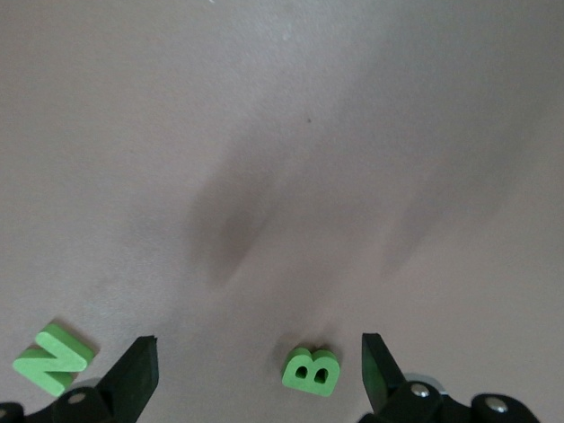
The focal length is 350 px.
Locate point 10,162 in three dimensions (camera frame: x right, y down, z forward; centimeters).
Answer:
(-13.8, -2.5, 17.5)

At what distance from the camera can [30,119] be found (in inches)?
6.77

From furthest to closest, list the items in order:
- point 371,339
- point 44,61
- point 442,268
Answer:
point 442,268 → point 44,61 → point 371,339

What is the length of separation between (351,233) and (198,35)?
0.128m

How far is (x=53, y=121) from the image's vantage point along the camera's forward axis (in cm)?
17.3

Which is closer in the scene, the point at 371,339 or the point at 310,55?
the point at 371,339

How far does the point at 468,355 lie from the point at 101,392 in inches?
7.89

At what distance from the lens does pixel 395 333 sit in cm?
20.4

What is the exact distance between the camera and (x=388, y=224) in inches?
7.54

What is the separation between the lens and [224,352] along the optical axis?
20.1 centimetres

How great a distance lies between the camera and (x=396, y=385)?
4.38 inches

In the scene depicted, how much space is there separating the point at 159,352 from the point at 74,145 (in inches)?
4.82

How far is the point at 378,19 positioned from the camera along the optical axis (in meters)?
0.172

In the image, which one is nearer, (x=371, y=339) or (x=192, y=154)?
(x=371, y=339)

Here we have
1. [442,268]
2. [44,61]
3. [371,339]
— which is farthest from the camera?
[442,268]

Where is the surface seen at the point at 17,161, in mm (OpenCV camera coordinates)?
(-134, -26, 175)

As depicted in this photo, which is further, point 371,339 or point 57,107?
point 57,107

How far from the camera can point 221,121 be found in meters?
0.177

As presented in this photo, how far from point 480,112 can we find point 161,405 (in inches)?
9.68

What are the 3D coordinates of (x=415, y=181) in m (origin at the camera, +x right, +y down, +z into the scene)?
(0.072, -0.016, 0.188)

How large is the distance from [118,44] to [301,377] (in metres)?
0.201

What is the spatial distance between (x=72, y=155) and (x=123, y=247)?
0.175ft

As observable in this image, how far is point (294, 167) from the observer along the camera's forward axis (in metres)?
0.183
